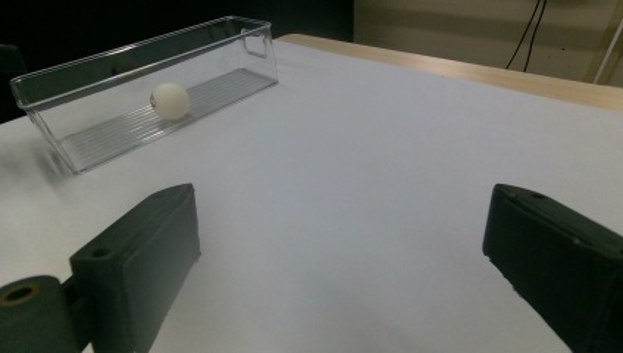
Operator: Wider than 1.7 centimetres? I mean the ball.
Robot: yes
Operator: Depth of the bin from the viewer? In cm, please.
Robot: 30.4 centimetres
